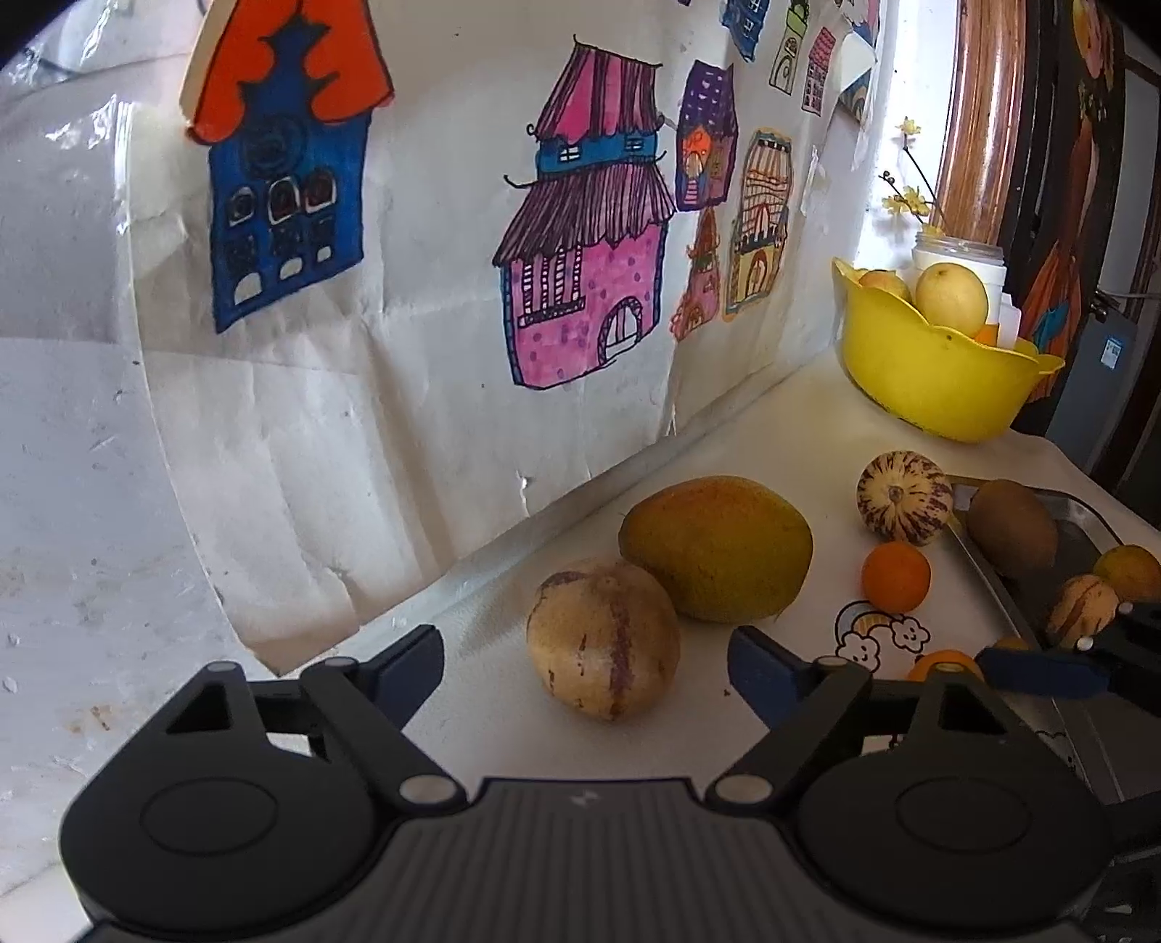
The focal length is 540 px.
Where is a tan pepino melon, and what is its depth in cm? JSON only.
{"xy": [602, 638], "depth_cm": 14.5}
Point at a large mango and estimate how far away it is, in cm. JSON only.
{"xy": [715, 548], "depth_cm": 17.4}
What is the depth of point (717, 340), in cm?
25.1
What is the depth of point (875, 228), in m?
0.406
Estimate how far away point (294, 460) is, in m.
0.106
